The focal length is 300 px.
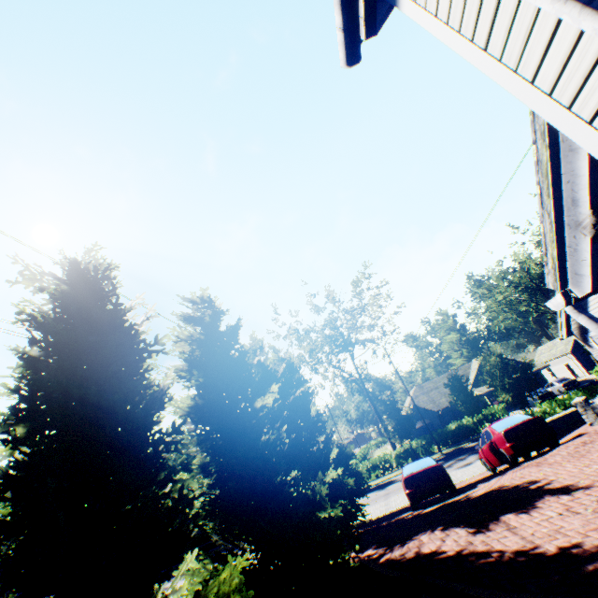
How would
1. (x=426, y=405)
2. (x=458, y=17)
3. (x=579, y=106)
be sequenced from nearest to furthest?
(x=579, y=106) → (x=458, y=17) → (x=426, y=405)

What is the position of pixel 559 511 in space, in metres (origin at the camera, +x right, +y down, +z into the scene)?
(5.33, 4.35, 6.12)

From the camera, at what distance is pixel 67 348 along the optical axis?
513 cm

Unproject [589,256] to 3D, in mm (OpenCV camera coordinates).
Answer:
(2291, -336, 2361)

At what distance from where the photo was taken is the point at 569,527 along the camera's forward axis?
544 centimetres

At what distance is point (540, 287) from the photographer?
113 ft

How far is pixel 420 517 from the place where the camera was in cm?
1030

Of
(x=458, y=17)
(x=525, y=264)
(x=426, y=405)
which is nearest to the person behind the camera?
(x=458, y=17)

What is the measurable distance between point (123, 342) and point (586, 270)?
675 cm

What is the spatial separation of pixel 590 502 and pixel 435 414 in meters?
40.6

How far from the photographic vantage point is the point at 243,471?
8586mm

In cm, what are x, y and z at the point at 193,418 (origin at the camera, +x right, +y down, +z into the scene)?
(-363, 411, 1032)

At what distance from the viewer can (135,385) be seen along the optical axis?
5004mm

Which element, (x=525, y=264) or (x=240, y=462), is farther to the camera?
(x=525, y=264)

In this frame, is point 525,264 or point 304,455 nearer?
point 304,455

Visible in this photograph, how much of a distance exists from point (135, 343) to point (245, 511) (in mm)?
6073

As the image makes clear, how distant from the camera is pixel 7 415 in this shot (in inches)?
172

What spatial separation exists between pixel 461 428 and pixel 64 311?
36992 mm

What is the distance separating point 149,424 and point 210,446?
5142mm

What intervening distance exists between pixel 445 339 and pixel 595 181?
86.3 meters

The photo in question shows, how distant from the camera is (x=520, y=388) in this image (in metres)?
21.2

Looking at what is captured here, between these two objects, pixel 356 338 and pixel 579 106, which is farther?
pixel 356 338

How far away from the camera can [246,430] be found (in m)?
9.65
